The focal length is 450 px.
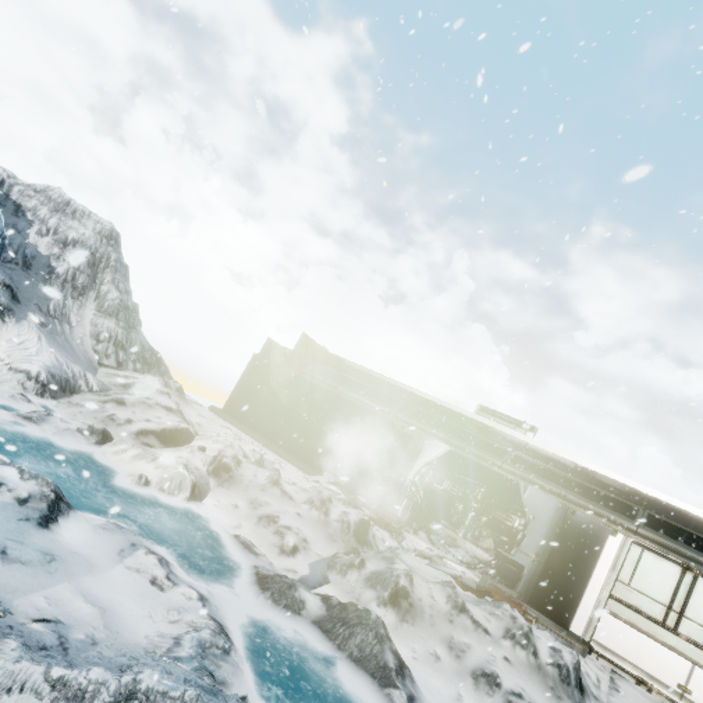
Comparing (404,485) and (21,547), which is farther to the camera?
(404,485)

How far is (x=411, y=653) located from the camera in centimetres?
729

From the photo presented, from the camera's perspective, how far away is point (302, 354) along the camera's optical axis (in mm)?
20588

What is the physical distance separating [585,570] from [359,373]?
10.8 m

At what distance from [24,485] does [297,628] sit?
14.1ft

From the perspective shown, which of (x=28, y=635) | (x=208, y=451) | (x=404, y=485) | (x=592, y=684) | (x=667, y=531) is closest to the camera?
(x=28, y=635)

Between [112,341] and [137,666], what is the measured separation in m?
14.7

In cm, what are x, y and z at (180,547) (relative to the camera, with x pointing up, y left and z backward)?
(-344, 298, -759)

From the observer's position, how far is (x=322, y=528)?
32.6ft

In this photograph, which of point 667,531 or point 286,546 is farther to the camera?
point 667,531

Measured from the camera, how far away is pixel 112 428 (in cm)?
1055

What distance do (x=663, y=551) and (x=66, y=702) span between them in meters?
12.5

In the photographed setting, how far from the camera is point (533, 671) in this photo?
7.80 m

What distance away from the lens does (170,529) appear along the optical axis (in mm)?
8126

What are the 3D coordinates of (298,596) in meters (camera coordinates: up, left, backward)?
(-3.95, 0.85, -6.99)

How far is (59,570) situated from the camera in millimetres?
4816

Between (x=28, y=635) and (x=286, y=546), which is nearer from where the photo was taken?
(x=28, y=635)

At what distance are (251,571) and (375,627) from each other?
2276 millimetres

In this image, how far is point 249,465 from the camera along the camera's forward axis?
11.3m

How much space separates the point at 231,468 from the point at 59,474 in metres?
3.62

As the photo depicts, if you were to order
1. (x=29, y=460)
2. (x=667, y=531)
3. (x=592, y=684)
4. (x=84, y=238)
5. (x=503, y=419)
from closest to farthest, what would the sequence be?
1. (x=29, y=460)
2. (x=592, y=684)
3. (x=667, y=531)
4. (x=84, y=238)
5. (x=503, y=419)

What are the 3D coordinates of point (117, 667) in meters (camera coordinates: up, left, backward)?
(-2.76, 2.04, -3.76)

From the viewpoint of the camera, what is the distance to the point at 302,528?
964 centimetres
